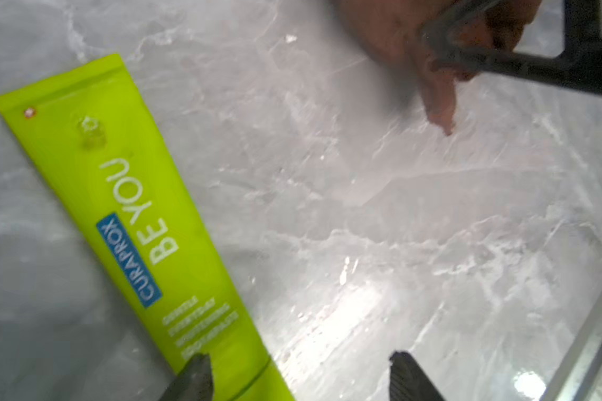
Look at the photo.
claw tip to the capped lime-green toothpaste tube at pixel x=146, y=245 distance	7 cm.
